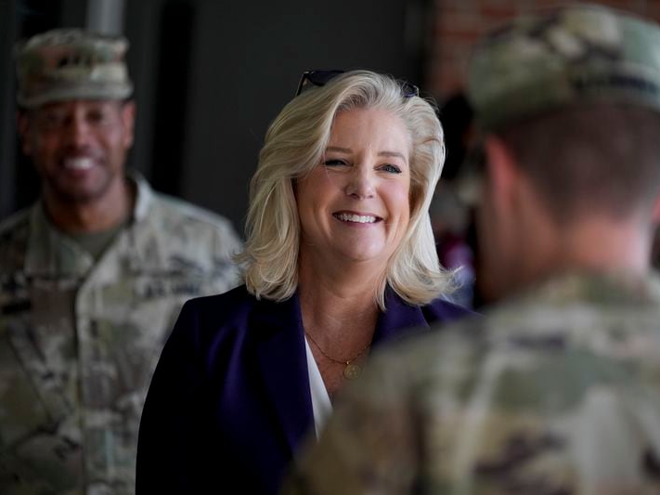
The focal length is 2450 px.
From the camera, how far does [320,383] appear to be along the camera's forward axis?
4.62 metres

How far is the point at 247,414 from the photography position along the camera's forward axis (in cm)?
444

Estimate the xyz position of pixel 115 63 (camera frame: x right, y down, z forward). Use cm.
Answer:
(-62, -54, 714)

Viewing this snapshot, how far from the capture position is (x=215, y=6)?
30.6 ft

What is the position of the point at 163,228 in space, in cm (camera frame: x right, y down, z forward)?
(-48, -5, 703)

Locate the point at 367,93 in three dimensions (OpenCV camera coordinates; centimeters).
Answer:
(7, -31, 489)

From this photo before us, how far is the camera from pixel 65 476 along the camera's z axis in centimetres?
626

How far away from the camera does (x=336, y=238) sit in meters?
4.84

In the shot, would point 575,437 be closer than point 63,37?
Yes

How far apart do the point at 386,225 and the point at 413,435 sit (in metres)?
2.36

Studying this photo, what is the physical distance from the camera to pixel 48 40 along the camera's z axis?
277 inches

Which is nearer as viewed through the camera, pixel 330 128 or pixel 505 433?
pixel 505 433

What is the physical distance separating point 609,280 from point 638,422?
0.20 meters

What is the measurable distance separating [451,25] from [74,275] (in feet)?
10.1

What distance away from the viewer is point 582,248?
8.58 ft

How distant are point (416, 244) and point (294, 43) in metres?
4.42

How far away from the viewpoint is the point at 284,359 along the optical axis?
15.0 ft

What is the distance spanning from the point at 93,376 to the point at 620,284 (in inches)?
155

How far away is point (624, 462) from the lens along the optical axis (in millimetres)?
2434

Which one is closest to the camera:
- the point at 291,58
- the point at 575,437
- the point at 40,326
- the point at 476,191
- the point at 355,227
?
the point at 575,437

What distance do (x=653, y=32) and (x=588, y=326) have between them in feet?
1.27

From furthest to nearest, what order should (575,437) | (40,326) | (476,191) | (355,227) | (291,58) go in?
(291,58) > (40,326) > (355,227) > (476,191) > (575,437)

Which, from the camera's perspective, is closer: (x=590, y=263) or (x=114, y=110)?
(x=590, y=263)
